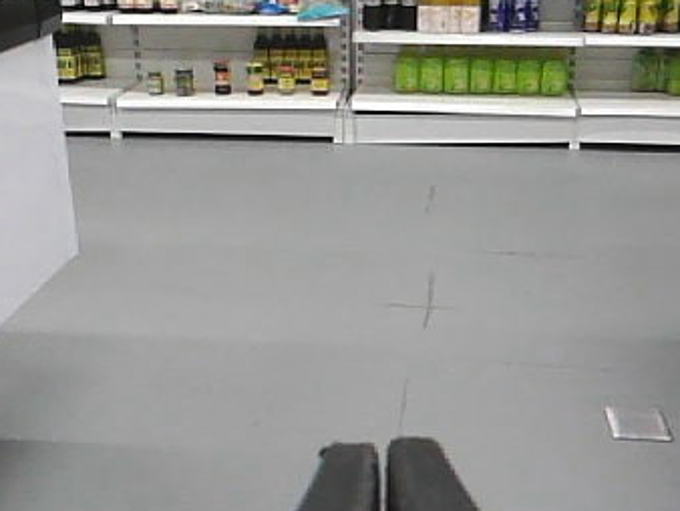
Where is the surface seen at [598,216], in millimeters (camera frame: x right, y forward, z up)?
(828, 3187, 126)

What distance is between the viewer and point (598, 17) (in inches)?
154.66

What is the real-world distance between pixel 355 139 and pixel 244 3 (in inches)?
27.84

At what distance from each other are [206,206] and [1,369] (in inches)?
46.48

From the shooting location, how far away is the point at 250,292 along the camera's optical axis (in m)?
2.635

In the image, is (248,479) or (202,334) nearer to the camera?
(248,479)

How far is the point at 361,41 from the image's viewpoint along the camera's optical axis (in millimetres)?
3976

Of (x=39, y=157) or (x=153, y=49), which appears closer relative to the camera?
(x=39, y=157)

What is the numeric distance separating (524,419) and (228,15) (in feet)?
8.321

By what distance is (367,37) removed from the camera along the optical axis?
13.045ft

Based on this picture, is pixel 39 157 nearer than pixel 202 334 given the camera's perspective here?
Yes

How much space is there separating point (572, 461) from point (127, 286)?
131.8 cm

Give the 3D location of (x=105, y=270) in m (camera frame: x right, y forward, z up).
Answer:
(-0.648, 2.777, -0.042)

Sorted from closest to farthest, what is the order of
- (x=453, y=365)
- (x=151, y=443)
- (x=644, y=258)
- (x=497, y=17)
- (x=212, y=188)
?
1. (x=151, y=443)
2. (x=453, y=365)
3. (x=644, y=258)
4. (x=212, y=188)
5. (x=497, y=17)

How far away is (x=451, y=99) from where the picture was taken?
4041 millimetres

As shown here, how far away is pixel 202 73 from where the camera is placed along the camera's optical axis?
4.351 m

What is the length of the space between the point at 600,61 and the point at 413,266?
1823 millimetres

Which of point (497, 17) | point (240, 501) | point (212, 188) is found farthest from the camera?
point (497, 17)

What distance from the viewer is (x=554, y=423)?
199.4cm

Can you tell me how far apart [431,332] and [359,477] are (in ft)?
7.559

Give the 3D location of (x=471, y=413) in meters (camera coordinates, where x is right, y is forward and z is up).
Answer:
(0.269, 2.039, -0.325)

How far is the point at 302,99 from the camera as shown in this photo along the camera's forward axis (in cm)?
406.6

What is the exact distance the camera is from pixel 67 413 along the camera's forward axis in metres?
2.052
